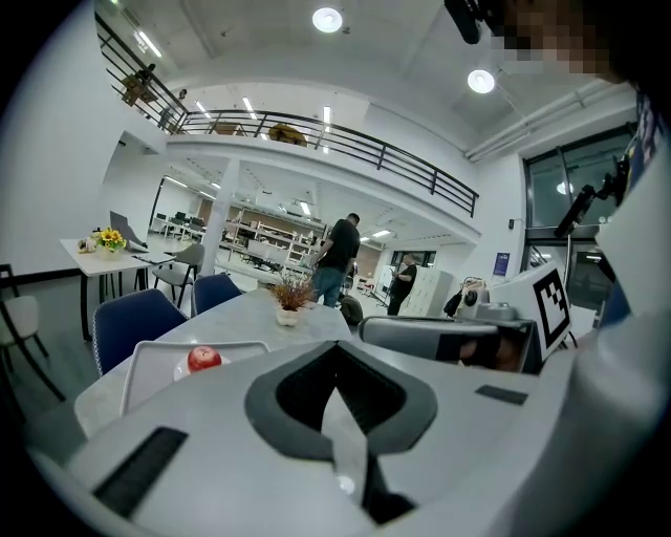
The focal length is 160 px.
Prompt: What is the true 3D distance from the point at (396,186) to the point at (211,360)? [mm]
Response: 3088 mm or so.

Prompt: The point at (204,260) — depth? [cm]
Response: Estimated at 239 cm.

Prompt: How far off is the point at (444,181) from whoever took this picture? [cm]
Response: 284 cm, roughly.

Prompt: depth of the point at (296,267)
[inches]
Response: About 106 in from the camera.

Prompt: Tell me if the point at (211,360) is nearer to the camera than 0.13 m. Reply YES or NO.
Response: NO

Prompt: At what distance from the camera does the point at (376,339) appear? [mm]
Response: The depth is 120 mm.

